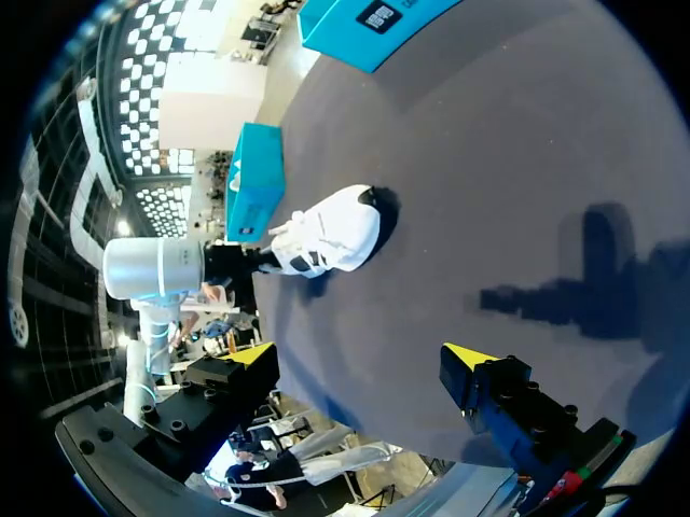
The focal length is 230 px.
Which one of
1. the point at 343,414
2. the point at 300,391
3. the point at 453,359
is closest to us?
the point at 453,359

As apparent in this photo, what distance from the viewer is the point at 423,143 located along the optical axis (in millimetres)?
249

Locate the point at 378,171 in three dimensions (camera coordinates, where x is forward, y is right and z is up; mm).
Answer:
(315, 28, 137)

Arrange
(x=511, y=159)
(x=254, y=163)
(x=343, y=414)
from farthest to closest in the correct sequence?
(x=254, y=163)
(x=343, y=414)
(x=511, y=159)

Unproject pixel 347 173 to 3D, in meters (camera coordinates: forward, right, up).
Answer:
(0.373, -0.022, 0.159)

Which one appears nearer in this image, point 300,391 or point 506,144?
point 506,144

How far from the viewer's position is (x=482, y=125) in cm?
18.5

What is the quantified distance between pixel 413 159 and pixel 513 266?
0.585 ft

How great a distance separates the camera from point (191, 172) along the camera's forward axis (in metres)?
4.982

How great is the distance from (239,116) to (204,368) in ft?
20.869

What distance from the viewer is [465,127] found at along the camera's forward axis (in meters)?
0.201

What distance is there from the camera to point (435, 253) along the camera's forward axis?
253 millimetres

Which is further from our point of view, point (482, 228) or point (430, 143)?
point (430, 143)

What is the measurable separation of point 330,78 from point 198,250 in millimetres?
484

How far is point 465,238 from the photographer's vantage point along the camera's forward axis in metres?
0.221

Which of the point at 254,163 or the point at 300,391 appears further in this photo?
the point at 300,391

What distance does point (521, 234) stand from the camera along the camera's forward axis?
0.566ft

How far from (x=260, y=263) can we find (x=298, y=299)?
0.203m

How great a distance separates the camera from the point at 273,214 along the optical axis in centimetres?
70.0

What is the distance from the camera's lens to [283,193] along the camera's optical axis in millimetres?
617

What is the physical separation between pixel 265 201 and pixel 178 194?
713.0cm

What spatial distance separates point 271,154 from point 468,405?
0.752 meters

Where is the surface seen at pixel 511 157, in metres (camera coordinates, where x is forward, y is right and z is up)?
(0.168, 0.149, 0.105)
